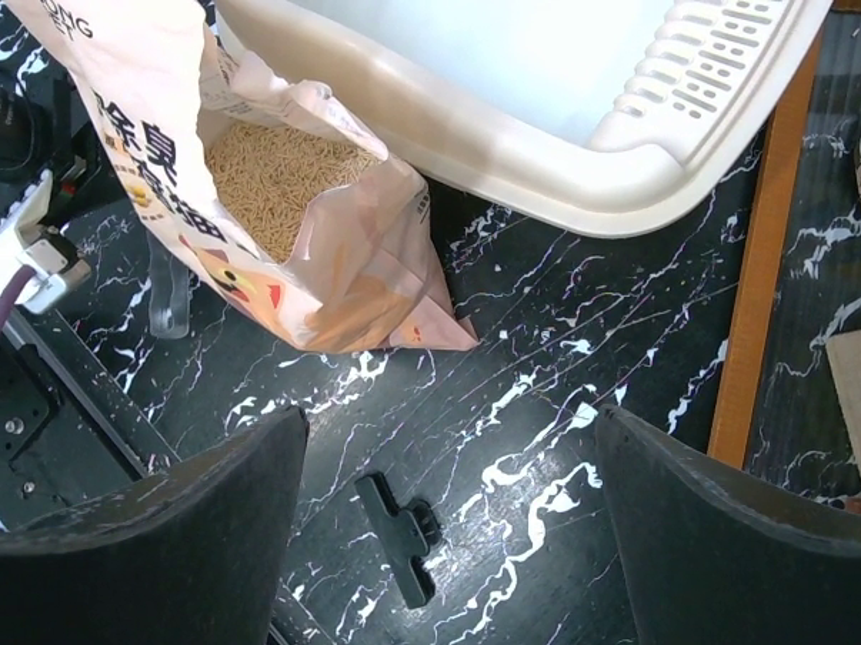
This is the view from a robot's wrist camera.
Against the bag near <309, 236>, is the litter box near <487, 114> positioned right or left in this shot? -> right
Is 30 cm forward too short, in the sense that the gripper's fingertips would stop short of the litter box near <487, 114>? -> no
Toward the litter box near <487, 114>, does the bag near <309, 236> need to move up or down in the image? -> up
